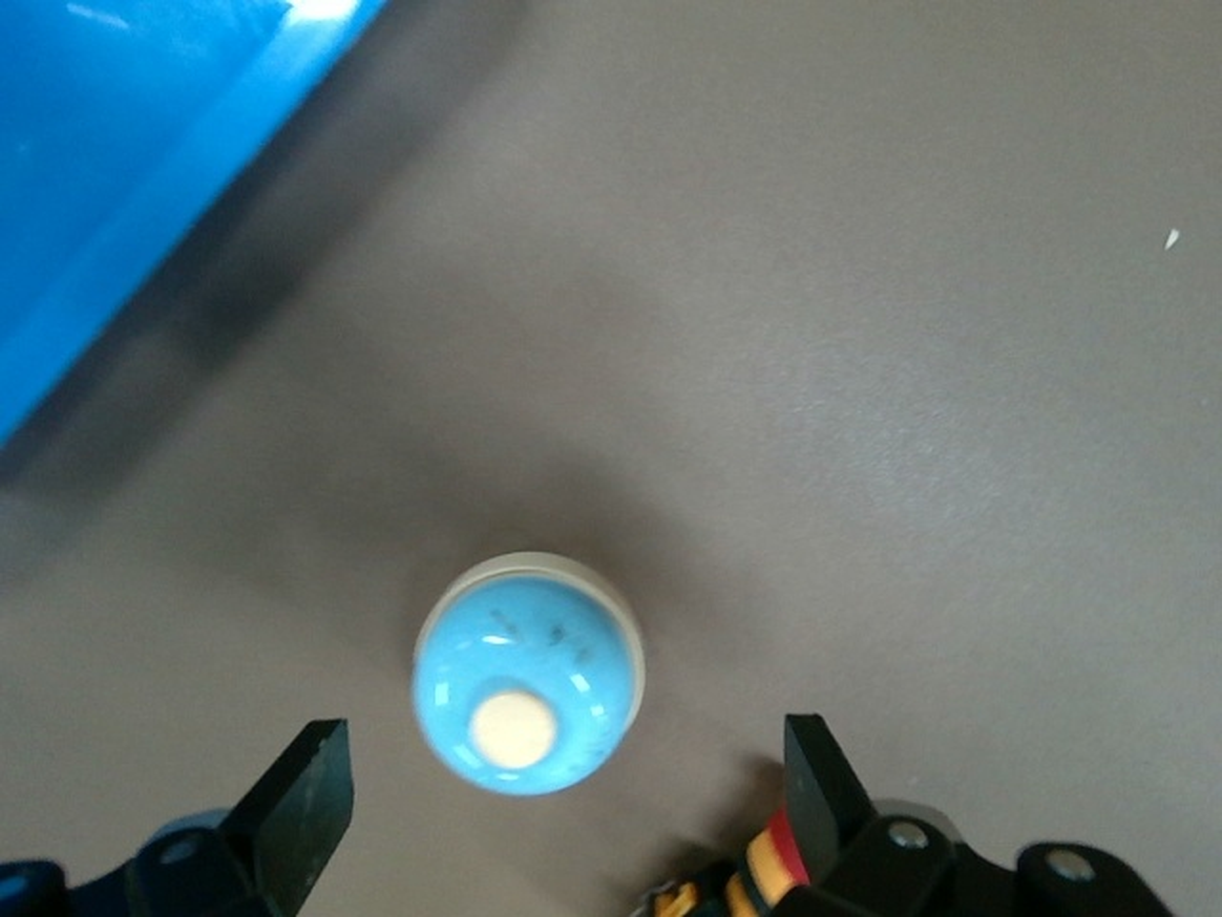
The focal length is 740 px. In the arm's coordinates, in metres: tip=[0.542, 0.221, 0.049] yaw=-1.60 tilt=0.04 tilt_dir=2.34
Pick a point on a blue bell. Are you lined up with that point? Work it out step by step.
Blue bell: pixel (524, 669)
Where the gripper would land: (572, 695)
Offset right in the image ≈ -0.012 m
Offset up in the image ≈ 0.007 m
Image right, in the arm's axes = (cos(yaw), sin(yaw)) = (cos(-1.60), sin(-1.60)) = (-0.029, -1.000)
Image up, in the arm's axes = (-sin(yaw), cos(yaw)) = (1.000, -0.029)
Move = offset right · image right + offset up · image up = -0.012 · (-0.029, -1.000) + 0.007 · (1.000, -0.029) = (0.007, 0.012) m
Target = tip + move = (0.542, 0.221) + (0.007, 0.012) = (0.549, 0.233) m
Distance to move = √(0.007² + 0.012²) = 0.014 m
Lined up (within 0.02 m)? 0.014 < 0.02, so yes
